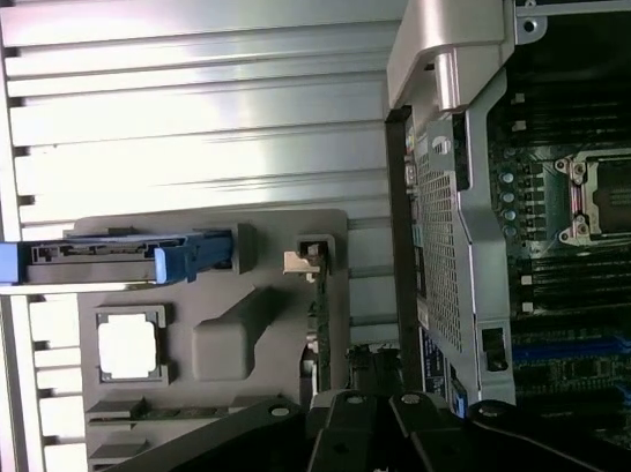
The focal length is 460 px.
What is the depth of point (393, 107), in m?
0.307
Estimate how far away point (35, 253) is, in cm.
21.4
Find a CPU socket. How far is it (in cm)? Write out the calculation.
Pixel: (622, 188)
Edges: (617, 149), (623, 243)
Size in the image = √((623 − 617)² + (243 − 149)²) = 94 px
Physical size ≈ 7.2 cm
Depth = focal length × physical size / size in the image = 460 × 7.2 / 94 = 35.2 cm
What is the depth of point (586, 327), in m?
0.353
